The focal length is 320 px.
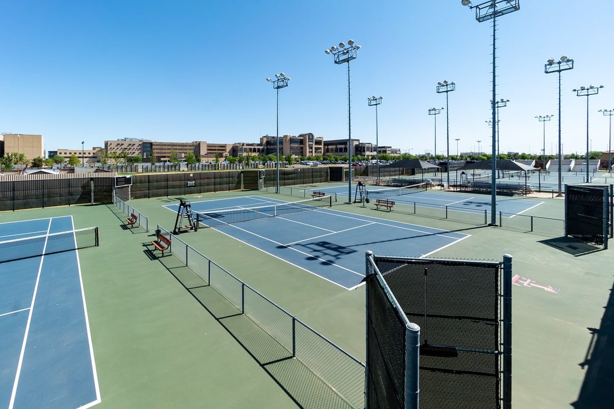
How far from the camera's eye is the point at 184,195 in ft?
131

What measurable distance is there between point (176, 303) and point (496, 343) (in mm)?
9550

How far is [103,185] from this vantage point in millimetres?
34196

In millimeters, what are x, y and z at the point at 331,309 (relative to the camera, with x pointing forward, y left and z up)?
(10172, -782, -3333)

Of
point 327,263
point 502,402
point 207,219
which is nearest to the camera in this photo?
point 502,402

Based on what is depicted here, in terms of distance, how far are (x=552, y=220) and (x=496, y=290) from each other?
76.8 feet

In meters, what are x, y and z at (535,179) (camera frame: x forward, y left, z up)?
(61.29, -43.86, 4.71)

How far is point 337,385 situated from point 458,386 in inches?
133

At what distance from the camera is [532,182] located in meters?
54.9

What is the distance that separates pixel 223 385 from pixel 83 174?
38.1m

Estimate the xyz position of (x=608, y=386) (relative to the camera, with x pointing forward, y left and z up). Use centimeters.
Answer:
(660, -621, -374)

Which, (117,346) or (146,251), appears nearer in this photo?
(117,346)

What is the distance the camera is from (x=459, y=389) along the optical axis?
419 centimetres

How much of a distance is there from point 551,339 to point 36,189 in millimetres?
39358

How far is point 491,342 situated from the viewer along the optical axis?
4233 mm

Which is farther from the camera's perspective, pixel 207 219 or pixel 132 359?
pixel 207 219

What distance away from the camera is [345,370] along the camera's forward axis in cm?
745

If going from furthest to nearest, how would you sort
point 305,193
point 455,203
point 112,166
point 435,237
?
point 112,166 > point 305,193 > point 455,203 > point 435,237

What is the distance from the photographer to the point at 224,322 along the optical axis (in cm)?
954

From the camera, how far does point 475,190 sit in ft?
139

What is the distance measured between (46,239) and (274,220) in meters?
14.3

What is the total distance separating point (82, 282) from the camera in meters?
12.6

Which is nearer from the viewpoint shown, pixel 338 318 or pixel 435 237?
pixel 338 318
